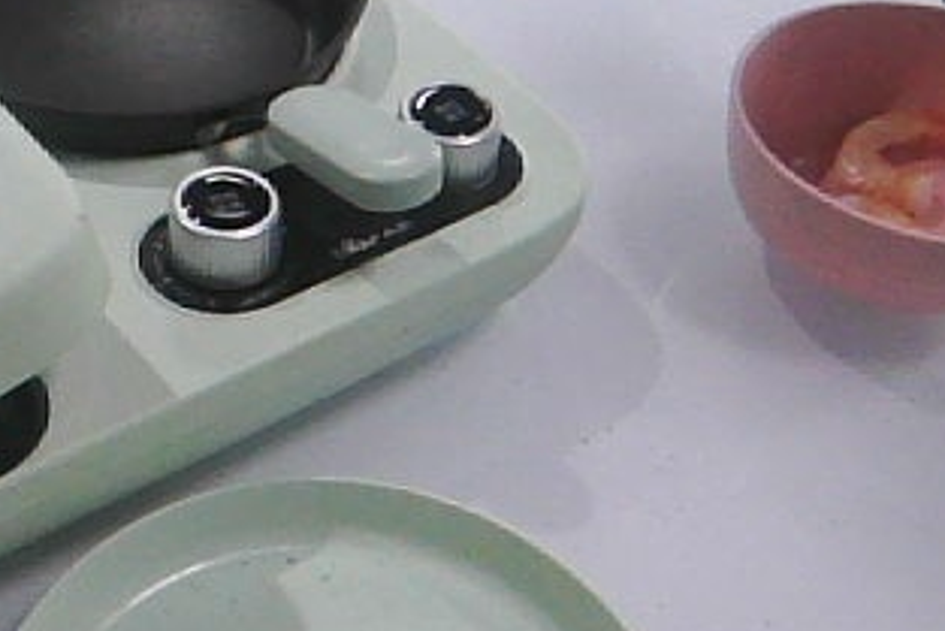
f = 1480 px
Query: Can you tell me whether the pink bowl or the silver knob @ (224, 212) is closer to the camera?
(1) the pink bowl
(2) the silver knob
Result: (2)
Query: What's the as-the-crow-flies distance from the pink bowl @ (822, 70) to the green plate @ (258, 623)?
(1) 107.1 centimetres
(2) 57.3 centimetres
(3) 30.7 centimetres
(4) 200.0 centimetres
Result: (3)
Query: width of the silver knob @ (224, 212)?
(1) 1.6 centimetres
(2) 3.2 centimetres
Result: (2)
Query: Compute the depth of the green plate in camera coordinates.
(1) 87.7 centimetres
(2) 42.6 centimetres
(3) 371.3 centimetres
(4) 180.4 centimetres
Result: (2)
